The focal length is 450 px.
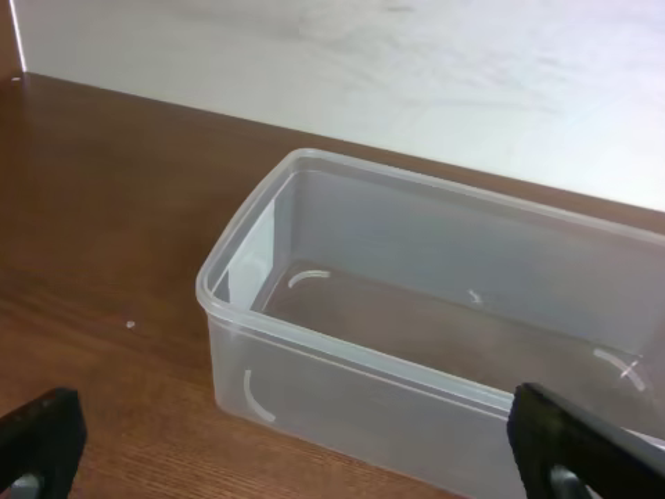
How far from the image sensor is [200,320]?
1.046ft

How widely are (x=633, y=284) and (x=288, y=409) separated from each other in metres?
0.259

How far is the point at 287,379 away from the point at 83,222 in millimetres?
266

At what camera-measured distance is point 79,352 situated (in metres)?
0.279

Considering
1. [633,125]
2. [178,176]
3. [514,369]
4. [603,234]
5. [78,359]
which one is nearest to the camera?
[78,359]

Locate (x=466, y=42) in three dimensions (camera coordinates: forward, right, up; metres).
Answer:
(0.530, 0.154, 0.240)

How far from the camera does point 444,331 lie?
353mm

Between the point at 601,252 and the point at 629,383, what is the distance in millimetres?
105

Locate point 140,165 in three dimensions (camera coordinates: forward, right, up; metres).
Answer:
(0.481, -0.212, 0.092)

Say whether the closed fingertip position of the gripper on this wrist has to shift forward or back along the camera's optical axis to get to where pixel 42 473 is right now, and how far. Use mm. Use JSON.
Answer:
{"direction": "back", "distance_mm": 17}

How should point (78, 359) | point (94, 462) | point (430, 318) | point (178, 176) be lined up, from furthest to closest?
point (178, 176), point (430, 318), point (78, 359), point (94, 462)

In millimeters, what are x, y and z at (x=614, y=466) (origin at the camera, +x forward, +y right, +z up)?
(69, 42, -32)

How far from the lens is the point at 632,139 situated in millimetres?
557

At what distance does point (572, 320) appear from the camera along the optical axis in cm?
35.8

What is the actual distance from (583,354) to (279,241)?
252mm

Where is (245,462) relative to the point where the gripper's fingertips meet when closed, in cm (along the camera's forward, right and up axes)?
(14.9, -4.0, -8.3)

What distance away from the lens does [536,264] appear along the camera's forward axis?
33.6 centimetres

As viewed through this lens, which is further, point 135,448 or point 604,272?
point 604,272

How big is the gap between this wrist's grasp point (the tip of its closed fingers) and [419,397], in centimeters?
12.6

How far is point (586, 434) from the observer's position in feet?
0.246

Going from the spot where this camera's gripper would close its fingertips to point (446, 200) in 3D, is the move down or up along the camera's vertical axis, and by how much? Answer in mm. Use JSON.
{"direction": "up", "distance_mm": 69}

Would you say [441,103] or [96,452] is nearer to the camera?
[96,452]

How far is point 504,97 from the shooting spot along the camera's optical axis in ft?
1.828

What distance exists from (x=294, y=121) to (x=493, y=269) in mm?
376

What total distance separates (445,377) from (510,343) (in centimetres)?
17.9

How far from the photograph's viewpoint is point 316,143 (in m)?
0.599

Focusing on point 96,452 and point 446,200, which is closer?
point 96,452
